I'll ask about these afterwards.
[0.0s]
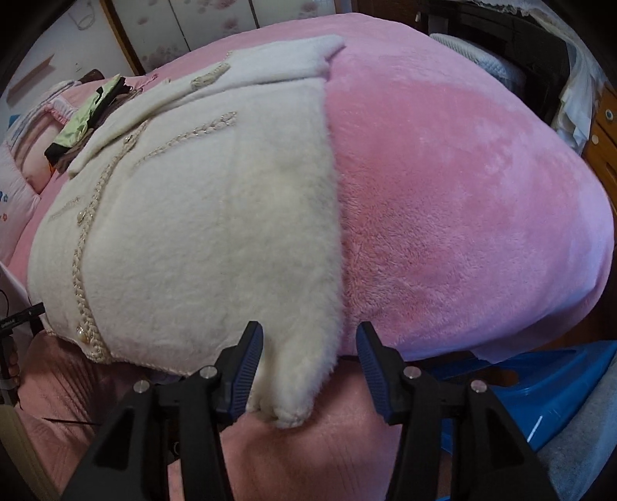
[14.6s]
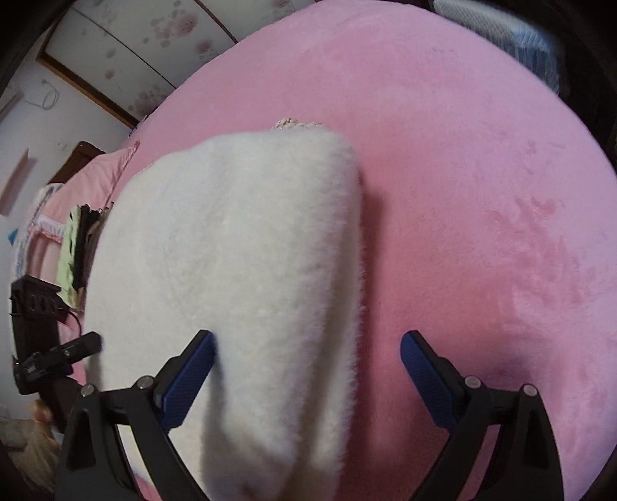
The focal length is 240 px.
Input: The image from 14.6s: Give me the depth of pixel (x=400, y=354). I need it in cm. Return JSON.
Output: {"result_cm": 10.6}
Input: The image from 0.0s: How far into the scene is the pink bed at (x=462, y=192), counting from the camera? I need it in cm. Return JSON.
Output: {"result_cm": 11.2}
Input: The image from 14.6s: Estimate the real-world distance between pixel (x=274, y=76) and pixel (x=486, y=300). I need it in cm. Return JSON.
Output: {"result_cm": 40.3}
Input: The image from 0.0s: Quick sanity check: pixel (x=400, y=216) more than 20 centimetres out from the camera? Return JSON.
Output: {"result": false}
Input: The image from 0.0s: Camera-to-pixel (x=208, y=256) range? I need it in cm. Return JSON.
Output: {"result_cm": 12.3}
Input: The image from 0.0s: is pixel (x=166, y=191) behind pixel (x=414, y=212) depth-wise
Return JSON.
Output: {"result": true}
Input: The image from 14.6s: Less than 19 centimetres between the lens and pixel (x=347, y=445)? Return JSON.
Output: {"result": true}
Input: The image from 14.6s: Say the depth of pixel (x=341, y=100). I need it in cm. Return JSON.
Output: {"result_cm": 18.7}
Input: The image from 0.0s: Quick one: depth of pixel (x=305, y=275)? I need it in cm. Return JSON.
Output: {"result_cm": 11.2}
